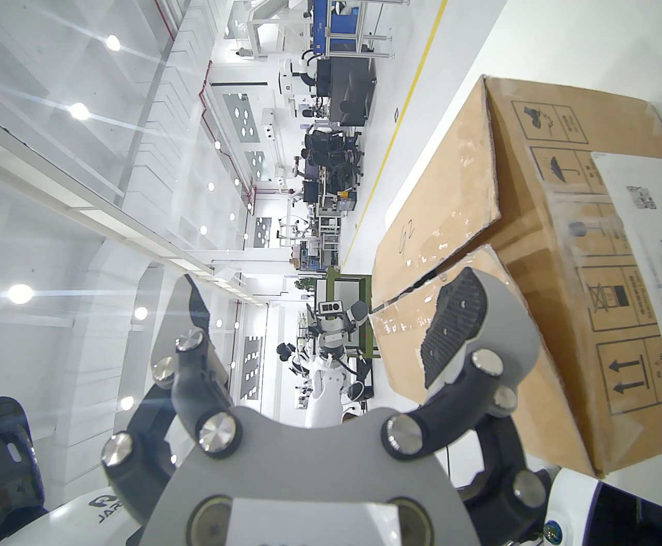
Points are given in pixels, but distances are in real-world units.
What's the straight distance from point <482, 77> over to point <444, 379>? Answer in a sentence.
As the crow flies, point <482, 77> to point <444, 379> is 204 mm.
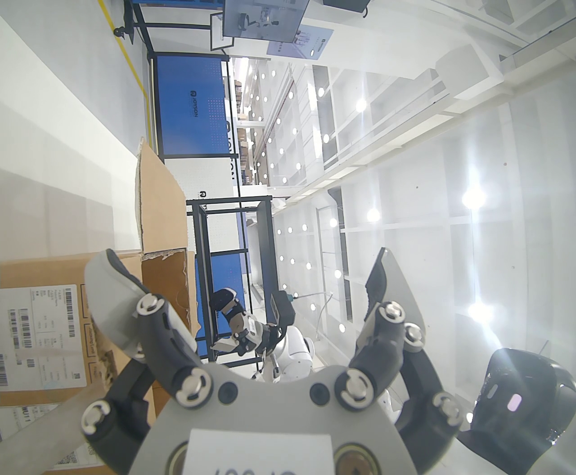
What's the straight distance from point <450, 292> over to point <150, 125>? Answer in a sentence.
As the crow flies, point <450, 292> to point <150, 125> is 4413 mm.
